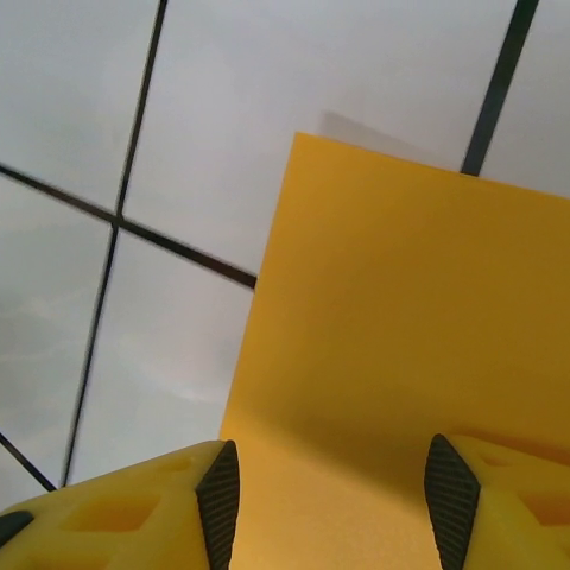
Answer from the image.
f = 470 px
fingertips to the thin orange-yellow paper sheet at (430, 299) = 3.7cm
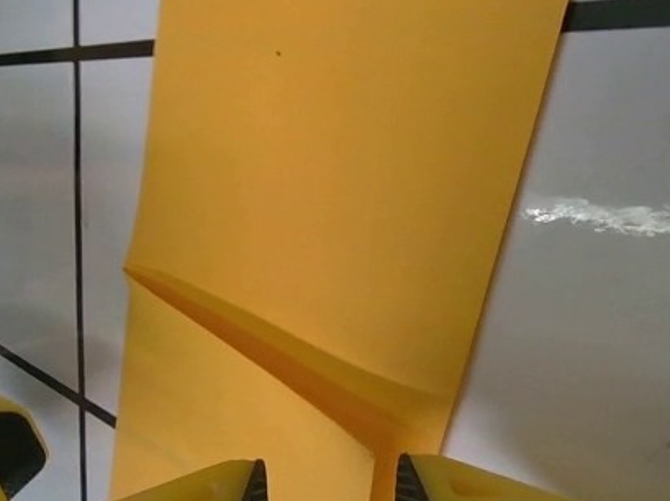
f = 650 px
fingertips to the thin orange-yellow paper sheet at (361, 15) = 7.7cm
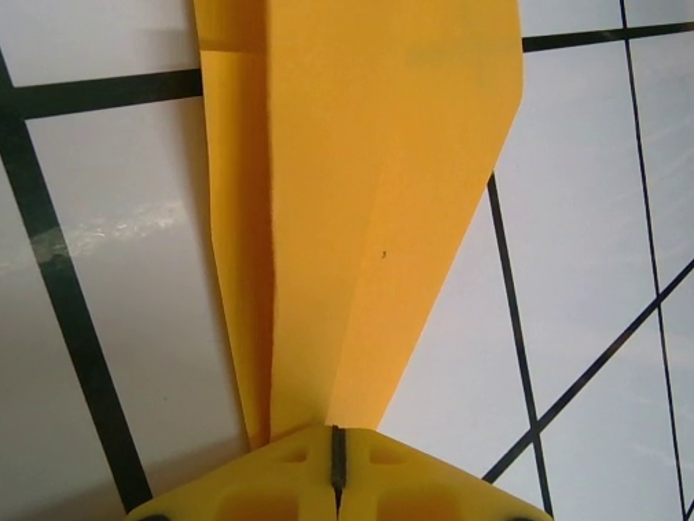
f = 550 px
fingertips to the thin orange-yellow paper sheet at (392, 41) = 7.5cm
